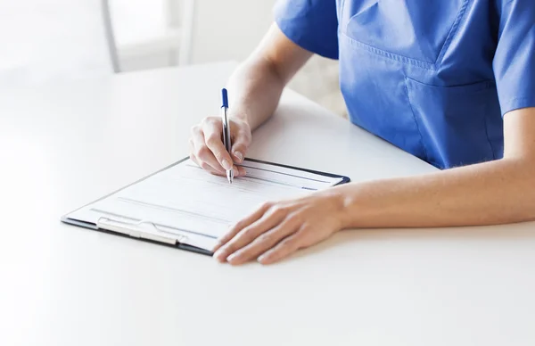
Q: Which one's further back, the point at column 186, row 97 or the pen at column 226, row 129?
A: The point at column 186, row 97.
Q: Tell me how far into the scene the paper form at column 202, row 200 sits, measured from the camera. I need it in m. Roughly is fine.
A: 1.44 metres.
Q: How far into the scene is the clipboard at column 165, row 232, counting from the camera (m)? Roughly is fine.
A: 1.35 metres.
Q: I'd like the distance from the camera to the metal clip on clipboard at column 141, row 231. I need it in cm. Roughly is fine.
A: 135 centimetres.
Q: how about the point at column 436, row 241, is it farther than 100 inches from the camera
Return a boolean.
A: False
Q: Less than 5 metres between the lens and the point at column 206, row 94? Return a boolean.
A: True
